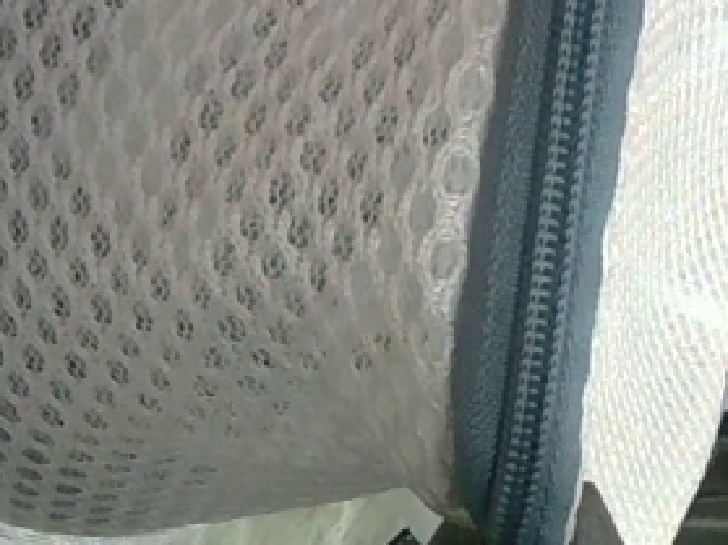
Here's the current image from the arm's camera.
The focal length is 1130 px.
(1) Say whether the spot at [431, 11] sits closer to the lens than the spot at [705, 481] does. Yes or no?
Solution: yes
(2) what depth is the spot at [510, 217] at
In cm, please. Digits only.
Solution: 9.6
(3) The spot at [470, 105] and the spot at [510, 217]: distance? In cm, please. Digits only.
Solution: 1.0
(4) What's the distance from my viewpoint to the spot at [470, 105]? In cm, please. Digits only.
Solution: 9.6
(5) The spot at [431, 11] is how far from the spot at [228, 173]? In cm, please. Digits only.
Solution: 2.4
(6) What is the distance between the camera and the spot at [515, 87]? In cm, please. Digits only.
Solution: 9.5
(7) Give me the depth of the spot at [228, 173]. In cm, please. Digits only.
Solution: 10.8
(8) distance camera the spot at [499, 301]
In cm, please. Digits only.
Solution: 9.8
